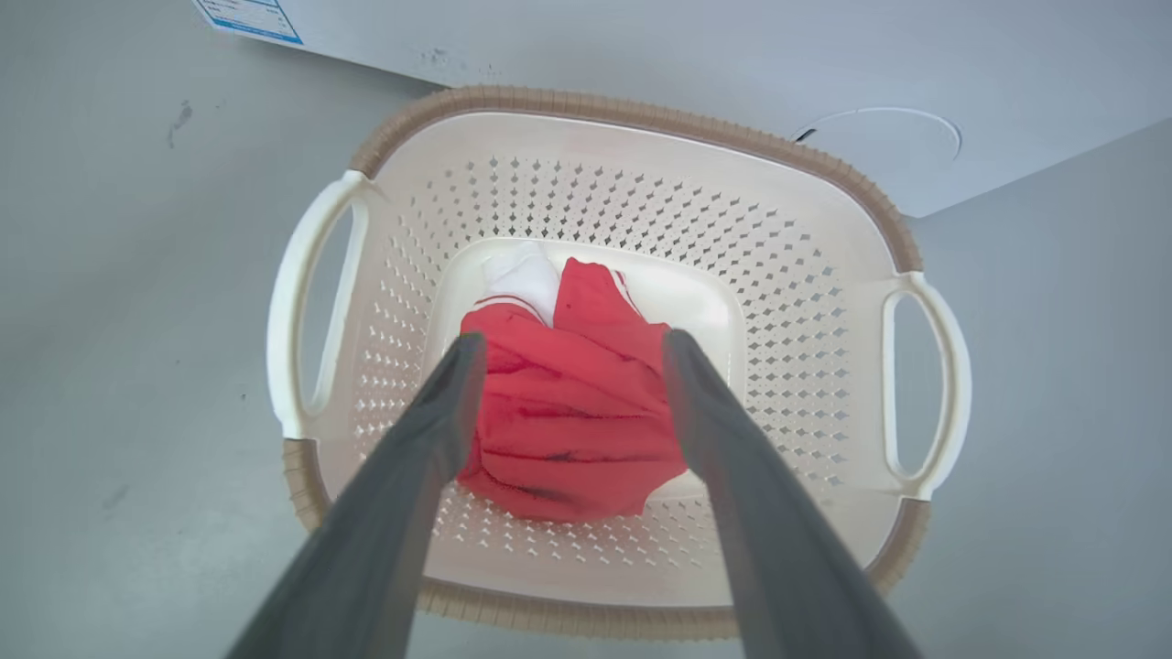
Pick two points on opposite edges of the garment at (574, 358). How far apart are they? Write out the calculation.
Real size ≈ 17.9 cm
Endpoints: (571, 522), (576, 259)
Size in the image = √((576 − 571)² + (522 − 259)²) = 263 px
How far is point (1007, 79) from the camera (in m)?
0.23
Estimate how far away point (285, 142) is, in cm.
36.6
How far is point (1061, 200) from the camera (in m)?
0.45
